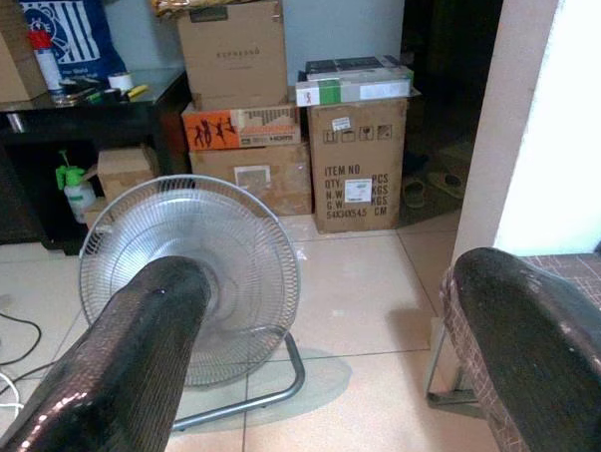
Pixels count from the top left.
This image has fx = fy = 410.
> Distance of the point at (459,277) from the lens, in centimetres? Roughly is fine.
10cm
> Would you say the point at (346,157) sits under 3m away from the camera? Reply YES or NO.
YES
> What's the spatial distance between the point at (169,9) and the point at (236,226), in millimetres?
738mm
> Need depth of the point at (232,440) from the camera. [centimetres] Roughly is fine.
85cm
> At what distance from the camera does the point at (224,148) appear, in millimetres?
1348mm
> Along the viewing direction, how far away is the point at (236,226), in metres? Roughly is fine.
0.77m
